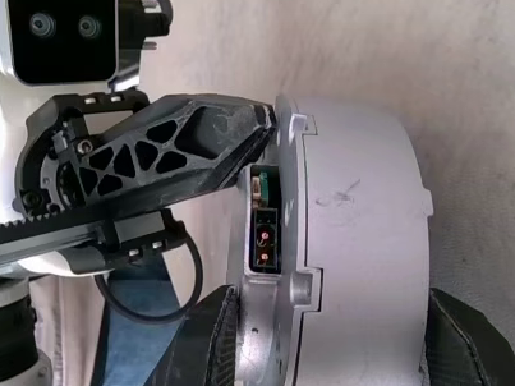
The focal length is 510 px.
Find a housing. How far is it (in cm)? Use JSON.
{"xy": [369, 279], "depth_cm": 8.4}
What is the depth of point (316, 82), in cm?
20.4
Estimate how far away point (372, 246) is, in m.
0.085
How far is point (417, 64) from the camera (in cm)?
14.4
